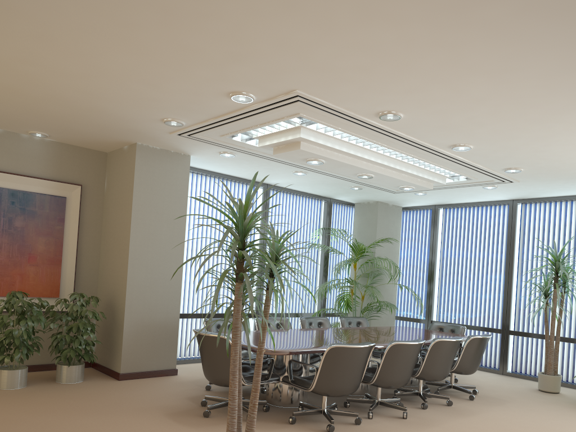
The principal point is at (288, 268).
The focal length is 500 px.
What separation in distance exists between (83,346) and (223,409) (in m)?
2.02

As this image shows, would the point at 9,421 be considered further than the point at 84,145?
No

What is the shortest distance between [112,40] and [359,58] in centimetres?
175

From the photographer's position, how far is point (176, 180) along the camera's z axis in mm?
6736

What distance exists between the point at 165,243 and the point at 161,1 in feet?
13.2

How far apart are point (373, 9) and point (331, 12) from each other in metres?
0.25

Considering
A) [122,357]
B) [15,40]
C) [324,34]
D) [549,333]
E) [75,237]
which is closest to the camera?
[324,34]

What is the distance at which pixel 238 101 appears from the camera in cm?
450

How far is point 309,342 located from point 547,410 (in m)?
3.25

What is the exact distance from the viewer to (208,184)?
7.98 metres

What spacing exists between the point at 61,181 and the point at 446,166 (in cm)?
511

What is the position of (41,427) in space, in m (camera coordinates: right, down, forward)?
(-2.16, 1.39, 4.35)

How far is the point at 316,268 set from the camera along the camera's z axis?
9.69 meters

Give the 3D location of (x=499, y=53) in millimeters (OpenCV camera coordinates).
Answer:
(1411, -1436, 3304)

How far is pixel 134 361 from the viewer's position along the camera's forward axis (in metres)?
6.42

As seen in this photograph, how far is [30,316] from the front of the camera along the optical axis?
572cm

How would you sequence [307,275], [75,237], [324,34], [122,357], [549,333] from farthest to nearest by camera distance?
[307,275]
[549,333]
[75,237]
[122,357]
[324,34]

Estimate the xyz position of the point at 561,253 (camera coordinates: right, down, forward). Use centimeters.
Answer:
(391, -21, 708)

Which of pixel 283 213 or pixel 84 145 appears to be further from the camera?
pixel 283 213

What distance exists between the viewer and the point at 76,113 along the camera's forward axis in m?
5.27

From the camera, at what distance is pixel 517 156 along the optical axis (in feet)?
19.1

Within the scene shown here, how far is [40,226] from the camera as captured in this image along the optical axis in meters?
6.44

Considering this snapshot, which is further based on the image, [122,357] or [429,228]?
[429,228]
